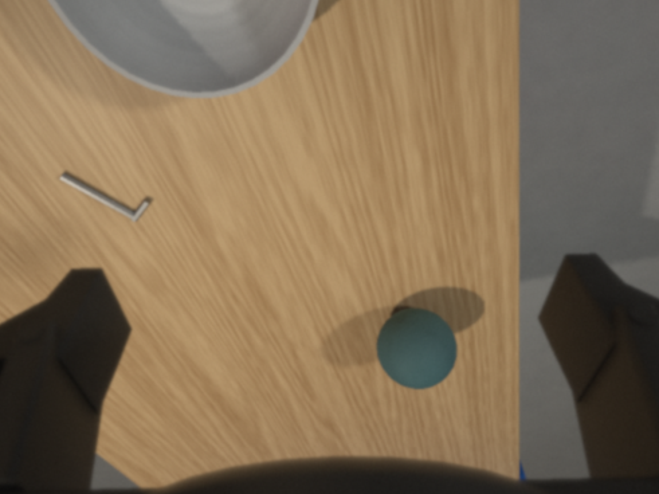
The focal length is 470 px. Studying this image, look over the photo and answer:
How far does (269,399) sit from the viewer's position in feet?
1.660

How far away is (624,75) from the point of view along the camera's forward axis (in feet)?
3.580

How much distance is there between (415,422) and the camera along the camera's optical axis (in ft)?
1.782

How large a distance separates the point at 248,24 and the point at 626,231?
58.41 inches

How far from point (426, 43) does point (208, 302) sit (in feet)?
0.876

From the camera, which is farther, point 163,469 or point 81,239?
point 163,469

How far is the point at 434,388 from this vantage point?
0.498m

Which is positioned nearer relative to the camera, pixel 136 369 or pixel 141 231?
pixel 141 231

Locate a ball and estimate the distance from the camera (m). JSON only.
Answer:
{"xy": [416, 348], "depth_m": 0.364}

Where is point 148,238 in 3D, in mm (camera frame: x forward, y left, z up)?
(355, 138, 7)

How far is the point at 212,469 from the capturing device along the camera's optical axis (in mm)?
614

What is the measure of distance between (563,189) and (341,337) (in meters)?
1.096

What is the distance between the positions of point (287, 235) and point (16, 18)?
0.683ft

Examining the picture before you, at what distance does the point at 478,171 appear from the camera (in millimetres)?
322

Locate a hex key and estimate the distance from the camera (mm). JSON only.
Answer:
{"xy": [106, 199], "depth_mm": 326}

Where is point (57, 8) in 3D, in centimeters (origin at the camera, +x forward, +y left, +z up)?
(20.8, 12.2, 10.7)

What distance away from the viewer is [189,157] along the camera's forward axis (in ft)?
1.018

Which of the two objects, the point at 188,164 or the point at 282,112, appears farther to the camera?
the point at 188,164

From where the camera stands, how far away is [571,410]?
2.069 m
